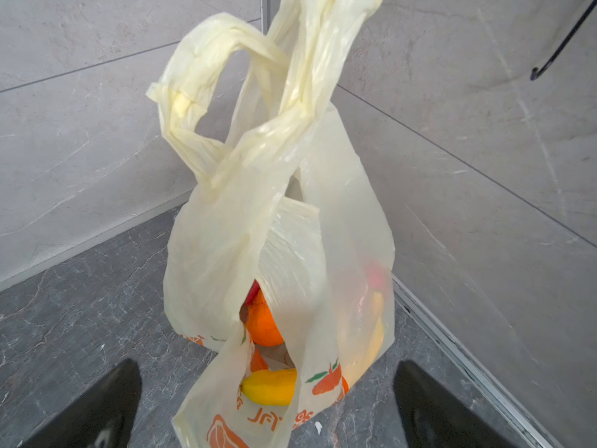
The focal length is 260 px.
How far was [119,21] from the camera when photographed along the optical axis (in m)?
0.281

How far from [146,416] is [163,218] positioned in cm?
27.8

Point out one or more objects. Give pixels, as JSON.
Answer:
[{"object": "plastic bag", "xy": [276, 230]}, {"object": "banana", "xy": [270, 386]}]

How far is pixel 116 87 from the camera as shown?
31.8 cm

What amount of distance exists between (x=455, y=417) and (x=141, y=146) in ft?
1.498

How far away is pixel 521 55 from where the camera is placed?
0.774 ft

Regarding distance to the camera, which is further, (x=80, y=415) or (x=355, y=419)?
(x=355, y=419)

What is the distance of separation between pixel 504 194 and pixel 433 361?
0.210m

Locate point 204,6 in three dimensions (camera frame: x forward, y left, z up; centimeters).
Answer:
(32.9, 12.5, 26.9)

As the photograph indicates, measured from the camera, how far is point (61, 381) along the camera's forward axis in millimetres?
296

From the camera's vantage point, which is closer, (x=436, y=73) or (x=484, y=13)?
(x=484, y=13)

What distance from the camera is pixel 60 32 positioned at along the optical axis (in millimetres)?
254

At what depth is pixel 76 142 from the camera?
32.4cm

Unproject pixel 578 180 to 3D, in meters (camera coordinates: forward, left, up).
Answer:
(0.248, -0.233, 0.034)

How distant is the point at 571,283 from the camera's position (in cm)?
28.7

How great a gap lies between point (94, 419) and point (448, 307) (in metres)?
0.451

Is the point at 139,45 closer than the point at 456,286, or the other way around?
the point at 139,45

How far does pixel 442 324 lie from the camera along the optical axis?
1.433 feet
